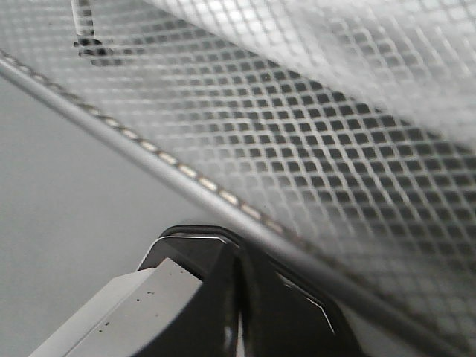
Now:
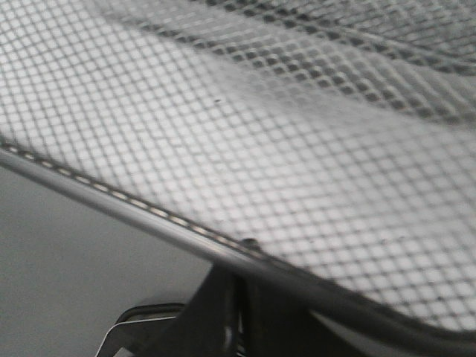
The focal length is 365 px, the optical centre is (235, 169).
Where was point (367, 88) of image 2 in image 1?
out of view
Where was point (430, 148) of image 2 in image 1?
out of view
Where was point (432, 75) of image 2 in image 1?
out of view
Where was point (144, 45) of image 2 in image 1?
out of view
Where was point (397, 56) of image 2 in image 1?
out of view
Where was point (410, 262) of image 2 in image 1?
out of view
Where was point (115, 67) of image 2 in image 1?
out of view
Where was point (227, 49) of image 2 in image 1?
out of view
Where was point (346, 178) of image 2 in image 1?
out of view
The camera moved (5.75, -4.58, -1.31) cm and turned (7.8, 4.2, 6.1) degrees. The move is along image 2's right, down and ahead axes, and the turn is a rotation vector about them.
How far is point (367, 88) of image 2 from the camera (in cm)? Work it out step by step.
Match in image 1: out of view, so can't triangulate
Depth by eye ≈ 17.6 cm
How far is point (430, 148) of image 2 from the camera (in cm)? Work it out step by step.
Match in image 1: out of view, so can't triangulate
Depth by eye ≈ 16.4 cm
